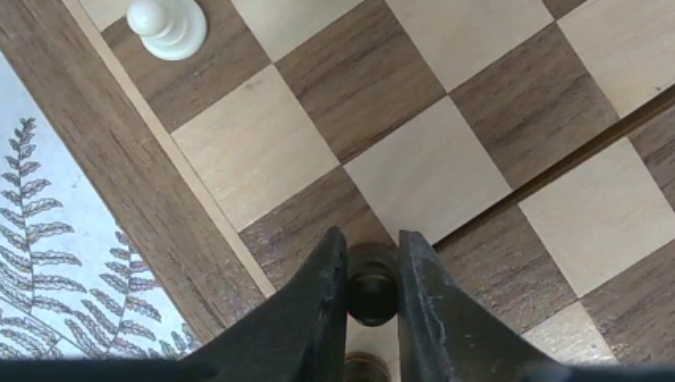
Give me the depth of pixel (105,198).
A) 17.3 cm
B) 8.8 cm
A
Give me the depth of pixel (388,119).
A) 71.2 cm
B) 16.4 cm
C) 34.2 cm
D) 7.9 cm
B
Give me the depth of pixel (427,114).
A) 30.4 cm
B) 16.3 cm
B
